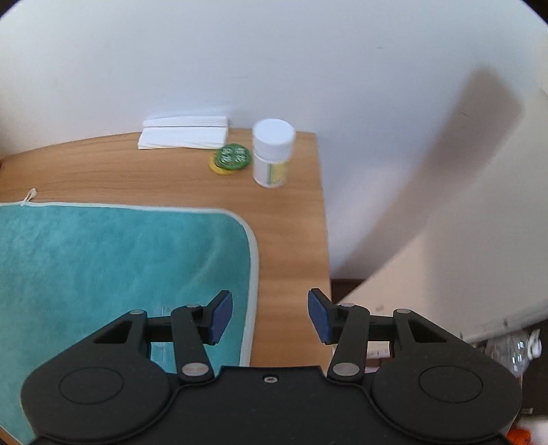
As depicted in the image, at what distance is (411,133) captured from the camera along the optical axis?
0.318 m

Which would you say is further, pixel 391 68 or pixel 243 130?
pixel 243 130

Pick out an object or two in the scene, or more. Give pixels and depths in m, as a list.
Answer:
- table [154,178]: 0.305 m

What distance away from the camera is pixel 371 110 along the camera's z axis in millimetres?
301

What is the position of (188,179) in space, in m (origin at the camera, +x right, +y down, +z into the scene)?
(-0.098, -0.076, 0.307)

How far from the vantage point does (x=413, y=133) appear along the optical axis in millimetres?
317

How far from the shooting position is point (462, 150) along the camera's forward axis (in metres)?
0.313

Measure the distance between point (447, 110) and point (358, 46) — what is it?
172 millimetres

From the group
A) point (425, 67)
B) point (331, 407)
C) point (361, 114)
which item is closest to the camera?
point (331, 407)

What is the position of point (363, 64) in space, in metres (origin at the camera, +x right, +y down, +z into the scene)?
(0.126, -0.220, 0.237)

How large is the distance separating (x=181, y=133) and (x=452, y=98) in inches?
16.12

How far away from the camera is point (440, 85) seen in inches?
8.91

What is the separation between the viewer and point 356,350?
0.064 meters

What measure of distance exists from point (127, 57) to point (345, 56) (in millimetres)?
288

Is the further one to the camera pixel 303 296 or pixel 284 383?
pixel 303 296

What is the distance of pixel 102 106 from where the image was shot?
306 mm

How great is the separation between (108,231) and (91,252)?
3.3 cm

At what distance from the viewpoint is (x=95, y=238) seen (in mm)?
256
